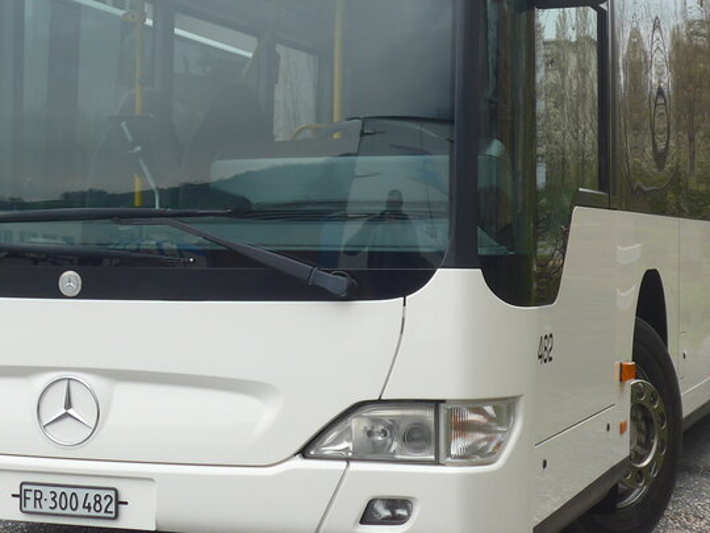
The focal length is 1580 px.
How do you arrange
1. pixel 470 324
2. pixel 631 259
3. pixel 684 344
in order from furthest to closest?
pixel 684 344
pixel 631 259
pixel 470 324

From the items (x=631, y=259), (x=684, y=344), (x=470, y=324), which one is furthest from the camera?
(x=684, y=344)

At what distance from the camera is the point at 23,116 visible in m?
4.76

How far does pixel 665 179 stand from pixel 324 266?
3400 millimetres

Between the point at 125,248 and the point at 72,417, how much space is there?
53 centimetres

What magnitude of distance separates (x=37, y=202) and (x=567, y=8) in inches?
73.5

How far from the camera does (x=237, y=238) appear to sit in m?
4.48

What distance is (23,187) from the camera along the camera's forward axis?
4.71 metres

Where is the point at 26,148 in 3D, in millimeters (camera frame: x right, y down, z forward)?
(-996, -358, 4717)

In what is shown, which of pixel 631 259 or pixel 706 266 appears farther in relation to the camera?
pixel 706 266

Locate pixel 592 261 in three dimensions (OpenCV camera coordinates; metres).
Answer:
(0.83, -0.02, 5.67)

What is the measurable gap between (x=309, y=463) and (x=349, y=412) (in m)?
0.19

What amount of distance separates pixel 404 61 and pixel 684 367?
141 inches

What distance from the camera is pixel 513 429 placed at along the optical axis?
179 inches

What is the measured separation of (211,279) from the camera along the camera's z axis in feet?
14.8

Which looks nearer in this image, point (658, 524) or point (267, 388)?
point (267, 388)

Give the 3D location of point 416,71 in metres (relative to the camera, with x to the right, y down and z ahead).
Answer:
(0.17, -0.55, 4.48)

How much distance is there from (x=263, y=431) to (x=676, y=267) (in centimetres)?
357

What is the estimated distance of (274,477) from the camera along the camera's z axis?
177 inches

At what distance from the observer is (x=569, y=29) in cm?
555

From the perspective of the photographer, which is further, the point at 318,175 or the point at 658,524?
the point at 658,524

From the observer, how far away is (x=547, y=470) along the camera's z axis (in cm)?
487

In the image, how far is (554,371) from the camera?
499 centimetres
